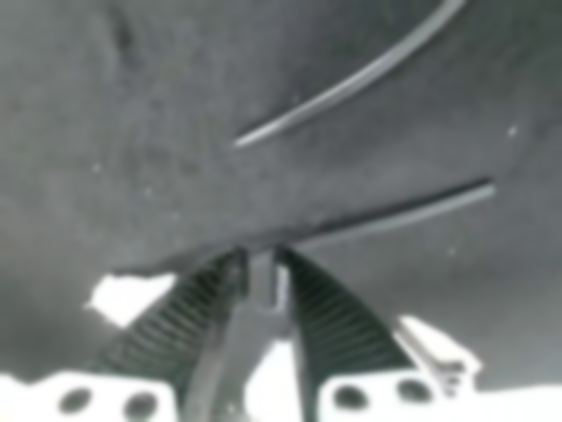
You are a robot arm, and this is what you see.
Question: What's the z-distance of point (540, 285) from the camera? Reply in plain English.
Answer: The estimated depth of point (540, 285) from the camera is 19.3 cm.

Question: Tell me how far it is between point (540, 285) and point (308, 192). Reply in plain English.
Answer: The distance of point (540, 285) from point (308, 192) is about 13.0 cm.

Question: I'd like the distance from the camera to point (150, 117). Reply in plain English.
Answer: Judging by eye, point (150, 117) is 12.8 cm from the camera.

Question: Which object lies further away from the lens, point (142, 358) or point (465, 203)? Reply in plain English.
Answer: When point (142, 358) and point (465, 203) are compared by camera distance, the farther is point (465, 203).

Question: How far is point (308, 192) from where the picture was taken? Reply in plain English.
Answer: Relative to the camera, point (308, 192) sits at a depth of 15.0 cm.

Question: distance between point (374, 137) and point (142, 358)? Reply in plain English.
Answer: The actual distance between point (374, 137) and point (142, 358) is close to 9.6 cm.

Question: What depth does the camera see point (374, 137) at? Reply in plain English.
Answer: The camera sees point (374, 137) at a depth of 13.5 cm.

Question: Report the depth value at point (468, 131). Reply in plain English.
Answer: In this image, the depth of point (468, 131) is roughly 13.4 cm.

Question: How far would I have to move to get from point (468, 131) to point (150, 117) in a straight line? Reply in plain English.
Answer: Measured point to point, point (468, 131) and point (150, 117) are 10.6 cm apart.

